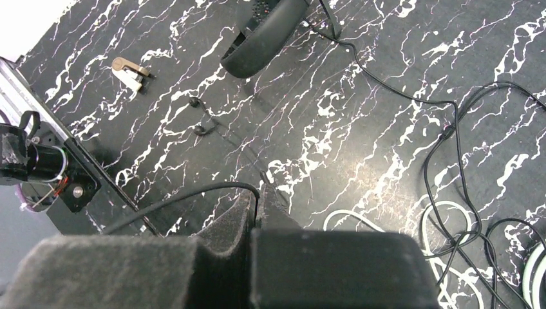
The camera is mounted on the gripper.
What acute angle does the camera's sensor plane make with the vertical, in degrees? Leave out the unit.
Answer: 74
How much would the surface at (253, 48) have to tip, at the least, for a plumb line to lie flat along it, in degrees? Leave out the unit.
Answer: 38
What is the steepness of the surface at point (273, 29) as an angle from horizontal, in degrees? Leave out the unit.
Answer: 41
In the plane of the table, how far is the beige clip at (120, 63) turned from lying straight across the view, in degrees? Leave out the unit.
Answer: 11
